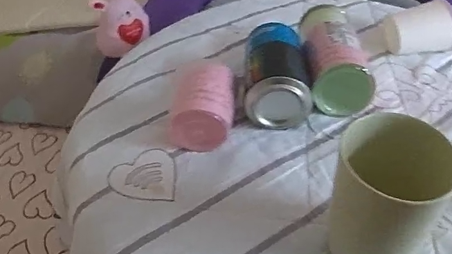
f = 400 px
Should a gripper that must stay clear of the white paper cup at x=431, y=26 avoid moving right from the pink can at x=206, y=101, as seen by the camera?
A) no
B) yes
B
Were the white paper cup at x=431, y=26 exchanged with an item placed at the very middle of the picture, in which direction, right or left, would the item be carried?
A) left
B) right
B
Under the convention that brightness falls off with distance from the lens in a depth image, which object shows up more dimly, the white paper cup at x=431, y=26 or the pale green cup at x=398, y=171?
A) the white paper cup
B) the pale green cup
A
Treating the image as a 2D array with row 0 at the bottom, is the pink can at x=206, y=101 in a higher-numbered row than the white paper cup at x=431, y=26?
A) yes
B) no
B
If a vertical crop line were drawn between the pale green cup at x=398, y=171 and the pink can at x=206, y=101, which side, left or right, should you keep to retain the pale green cup at x=398, y=171?
A) left
B) right
B
By the rule that equal-sized things look smaller with distance, which of two equal-sized objects at these positions would seem largest, the pale green cup at x=398, y=171 or the white paper cup at x=431, y=26?
A) the white paper cup
B) the pale green cup
B
